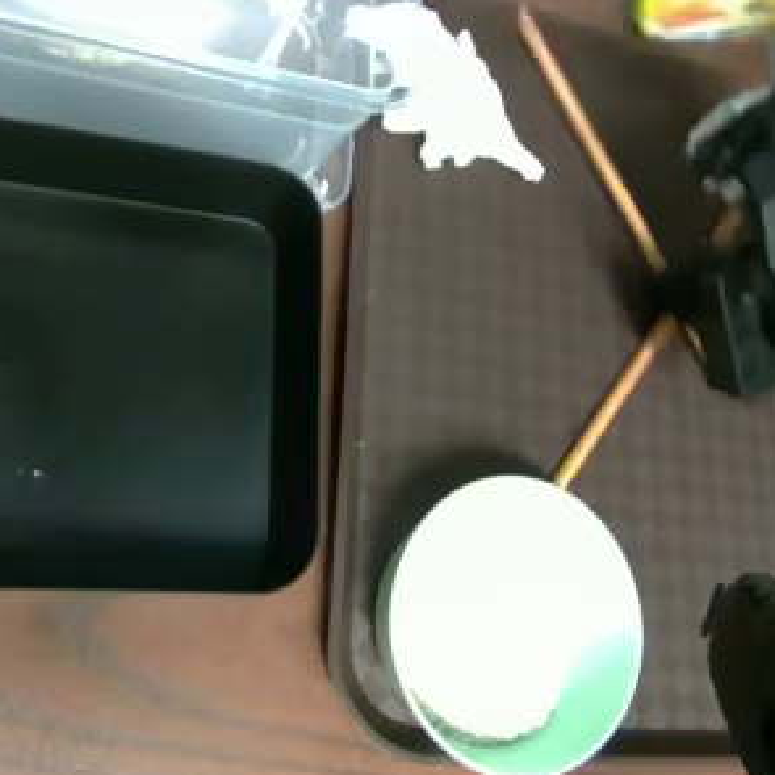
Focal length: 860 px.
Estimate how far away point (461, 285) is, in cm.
45.0
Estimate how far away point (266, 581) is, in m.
0.351
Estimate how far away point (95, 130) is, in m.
0.365
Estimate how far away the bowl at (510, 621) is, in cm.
37.0
